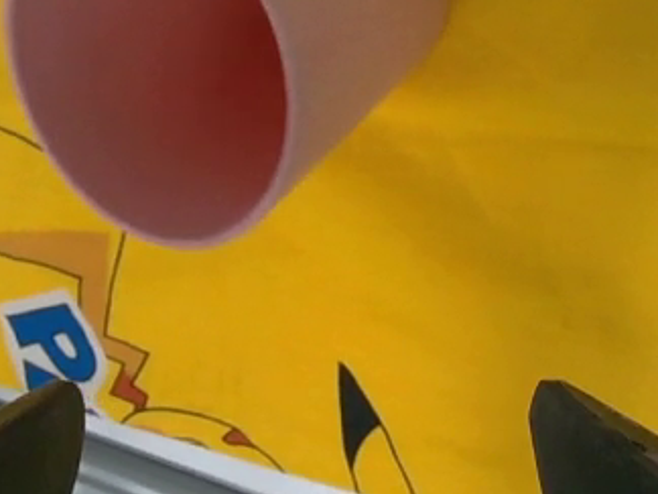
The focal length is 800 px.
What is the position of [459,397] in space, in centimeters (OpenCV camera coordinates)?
(5.6, 6.5, 34.1)

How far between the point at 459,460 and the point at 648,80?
7.32 inches

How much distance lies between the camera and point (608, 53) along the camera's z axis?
0.255 m

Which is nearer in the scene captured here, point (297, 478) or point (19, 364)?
point (297, 478)

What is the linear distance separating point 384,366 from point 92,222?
16.9 cm

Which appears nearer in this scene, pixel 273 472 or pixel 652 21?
pixel 652 21

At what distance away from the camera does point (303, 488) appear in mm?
419

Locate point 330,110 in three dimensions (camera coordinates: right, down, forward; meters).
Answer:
(0.000, -0.032, 0.193)

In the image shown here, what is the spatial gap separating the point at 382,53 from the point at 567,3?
7.5 centimetres

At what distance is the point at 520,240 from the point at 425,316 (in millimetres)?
56

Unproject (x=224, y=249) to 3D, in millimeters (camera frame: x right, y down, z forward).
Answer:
(-48, 1, 370)

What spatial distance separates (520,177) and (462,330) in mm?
72

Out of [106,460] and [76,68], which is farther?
[106,460]

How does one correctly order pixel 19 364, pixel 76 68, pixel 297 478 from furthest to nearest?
1. pixel 19 364
2. pixel 297 478
3. pixel 76 68

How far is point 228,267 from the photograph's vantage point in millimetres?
374

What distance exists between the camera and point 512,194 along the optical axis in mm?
290

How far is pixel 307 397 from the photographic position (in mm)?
386

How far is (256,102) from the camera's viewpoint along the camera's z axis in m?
0.261

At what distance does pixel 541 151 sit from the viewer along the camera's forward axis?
10.97 inches

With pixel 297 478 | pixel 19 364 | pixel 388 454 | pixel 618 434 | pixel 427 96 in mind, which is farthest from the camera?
pixel 19 364

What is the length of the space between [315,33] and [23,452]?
109 mm

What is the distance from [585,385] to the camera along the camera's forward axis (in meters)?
0.308

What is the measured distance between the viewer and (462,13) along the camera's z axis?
0.273 metres
